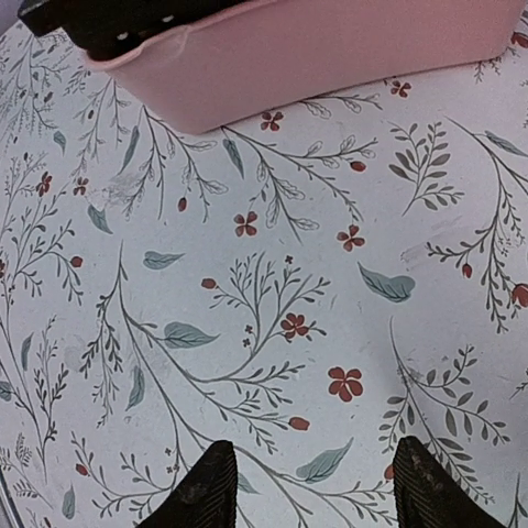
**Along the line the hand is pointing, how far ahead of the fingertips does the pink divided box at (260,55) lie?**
115 mm.

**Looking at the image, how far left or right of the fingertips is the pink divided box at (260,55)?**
23 mm left.

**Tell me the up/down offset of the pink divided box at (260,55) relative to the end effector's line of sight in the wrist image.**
107 mm up.

